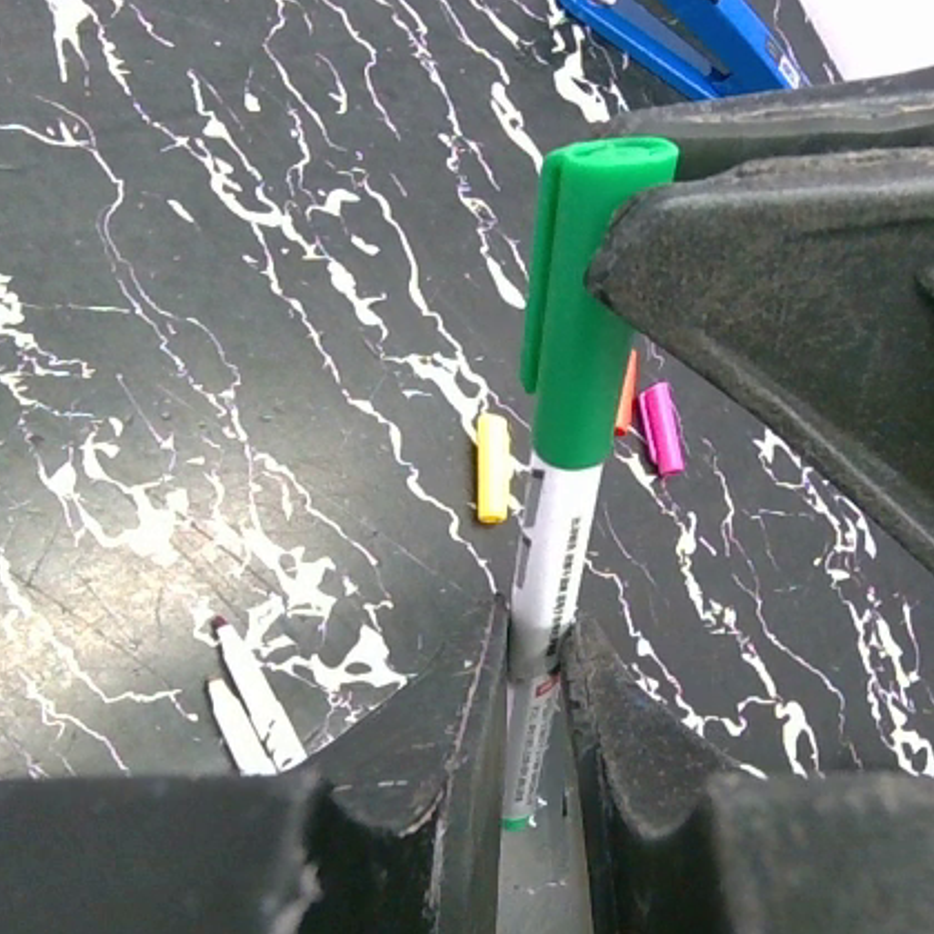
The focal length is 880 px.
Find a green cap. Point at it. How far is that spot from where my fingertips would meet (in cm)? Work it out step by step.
Where the fingertips would meet: pixel (534, 628), depth ≈ 14.9 cm
Green cap: pixel (577, 339), depth ≈ 10.4 cm
Forward = object depth - fingertip depth = 10.4 - 14.9 = -4.5 cm
Right of the fingertips ≈ 0.6 cm
Down from the fingertips ≈ -4.0 cm
Distance = √(forward² + right² + down²) = √((-4.5)² + 0.6² + (-4.0)²) = 6.1 cm
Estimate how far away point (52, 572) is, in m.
0.260
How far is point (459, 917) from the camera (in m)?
0.078
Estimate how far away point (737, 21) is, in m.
0.441
